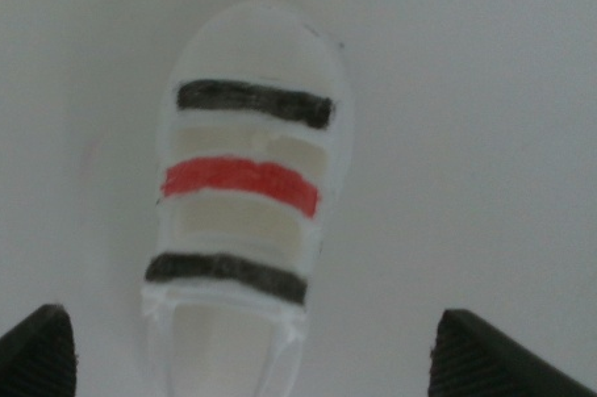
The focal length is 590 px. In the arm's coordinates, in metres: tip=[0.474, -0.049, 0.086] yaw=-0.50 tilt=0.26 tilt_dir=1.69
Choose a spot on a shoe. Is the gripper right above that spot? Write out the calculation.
Shoe: pixel (245, 193)
Where the gripper would land: (261, 311)
Offset right in the image ≈ -0.005 m
Offset up in the image ≈ 0.027 m
Image right, in the arm's axes = (cos(yaw), sin(yaw)) = (cos(-0.50), sin(-0.50)) = (0.878, -0.479)
Image up, in the arm's axes = (-sin(yaw), cos(yaw)) = (0.479, 0.878)
Move = offset right × image right + offset up × image up = -0.005 × (0.878, -0.479) + 0.027 × (0.479, 0.878) = (0.009, 0.026) m
Target = tip + move = (0.474, -0.049) + (0.009, 0.026) = (0.483, -0.023) m
Distance to move = √(0.009² + 0.026²) = 0.028 m
Lined up (within 0.02 m)? 0.028 ≥ 0.02, so no
